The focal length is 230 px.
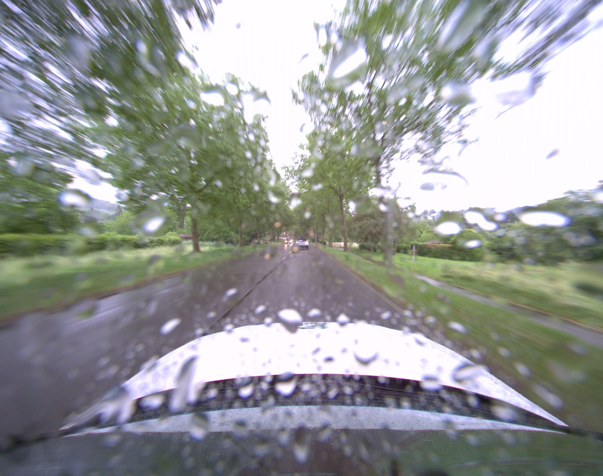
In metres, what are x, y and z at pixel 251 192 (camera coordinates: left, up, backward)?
(4.92, 3.94, -20.35)

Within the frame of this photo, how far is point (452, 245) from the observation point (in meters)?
30.4

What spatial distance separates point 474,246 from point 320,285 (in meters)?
29.0

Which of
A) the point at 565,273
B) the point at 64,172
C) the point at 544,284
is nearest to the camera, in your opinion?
the point at 64,172

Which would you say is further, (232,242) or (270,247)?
(232,242)

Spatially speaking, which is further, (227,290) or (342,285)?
(342,285)

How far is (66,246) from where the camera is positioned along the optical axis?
2110 cm

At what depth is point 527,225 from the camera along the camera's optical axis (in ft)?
85.5

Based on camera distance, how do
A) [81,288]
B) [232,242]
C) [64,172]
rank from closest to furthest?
[81,288] → [64,172] → [232,242]

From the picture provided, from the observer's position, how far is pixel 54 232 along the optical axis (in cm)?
2426

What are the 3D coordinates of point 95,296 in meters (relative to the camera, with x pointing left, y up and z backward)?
(5.52, -1.54, -5.93)

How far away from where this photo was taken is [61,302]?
17.0 ft

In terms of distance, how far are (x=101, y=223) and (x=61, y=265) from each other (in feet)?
277

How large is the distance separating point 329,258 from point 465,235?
21708 millimetres

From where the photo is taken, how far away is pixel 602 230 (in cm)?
2265

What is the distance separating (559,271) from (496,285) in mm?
7166

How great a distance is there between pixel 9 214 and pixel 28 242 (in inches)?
311

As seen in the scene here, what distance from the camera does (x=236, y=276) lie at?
903cm

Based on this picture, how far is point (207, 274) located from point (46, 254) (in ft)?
68.4

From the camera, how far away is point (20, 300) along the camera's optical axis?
15.8 ft

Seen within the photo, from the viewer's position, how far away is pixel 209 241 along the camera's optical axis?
2287 inches

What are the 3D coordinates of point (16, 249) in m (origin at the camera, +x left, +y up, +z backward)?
(22.76, -1.04, -17.77)

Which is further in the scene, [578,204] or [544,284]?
[578,204]
